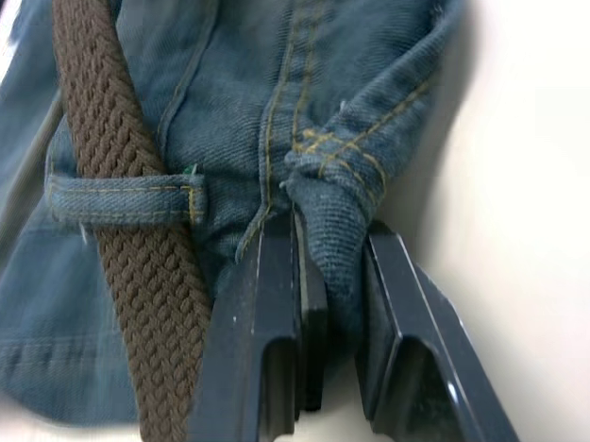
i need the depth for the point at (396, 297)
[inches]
2.4 inches
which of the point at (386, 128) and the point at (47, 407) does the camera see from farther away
The point at (47, 407)
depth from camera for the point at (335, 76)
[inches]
4.0 inches
